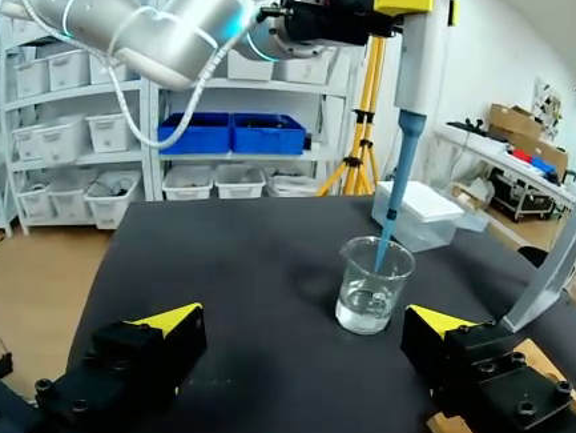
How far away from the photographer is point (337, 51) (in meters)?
1.723

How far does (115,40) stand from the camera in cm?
25.7

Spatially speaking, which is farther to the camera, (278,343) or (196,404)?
(278,343)

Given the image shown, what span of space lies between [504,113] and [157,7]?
10.731 feet

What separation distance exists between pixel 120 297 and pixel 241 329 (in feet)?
0.474

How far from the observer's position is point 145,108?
4.423 feet

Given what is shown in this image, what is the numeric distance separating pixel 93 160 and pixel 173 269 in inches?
60.79

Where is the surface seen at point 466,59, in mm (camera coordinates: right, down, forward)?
(1835, -1643, 2152)

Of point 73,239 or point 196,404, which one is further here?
point 73,239

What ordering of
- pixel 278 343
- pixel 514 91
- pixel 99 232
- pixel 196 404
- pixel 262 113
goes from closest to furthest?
pixel 196 404 < pixel 278 343 < pixel 99 232 < pixel 262 113 < pixel 514 91

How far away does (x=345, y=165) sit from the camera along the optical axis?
5.366 ft

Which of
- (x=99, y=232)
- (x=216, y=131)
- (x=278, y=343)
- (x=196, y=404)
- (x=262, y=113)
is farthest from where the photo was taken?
(x=262, y=113)

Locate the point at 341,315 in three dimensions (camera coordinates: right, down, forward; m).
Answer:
(0.053, 0.099, 0.267)

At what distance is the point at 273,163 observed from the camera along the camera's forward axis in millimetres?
2115

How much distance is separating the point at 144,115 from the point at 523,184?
11.646 feet

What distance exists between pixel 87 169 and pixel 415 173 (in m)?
2.956

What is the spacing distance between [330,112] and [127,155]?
4.913 feet

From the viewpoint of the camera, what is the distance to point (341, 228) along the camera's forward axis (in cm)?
44.8

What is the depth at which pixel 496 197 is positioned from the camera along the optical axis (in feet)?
8.373

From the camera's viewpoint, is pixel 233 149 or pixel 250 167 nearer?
pixel 233 149

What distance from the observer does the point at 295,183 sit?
1876 millimetres

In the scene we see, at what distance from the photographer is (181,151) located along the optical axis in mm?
1470

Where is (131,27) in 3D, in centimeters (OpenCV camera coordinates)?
(-20.4, -23.5, 25.4)
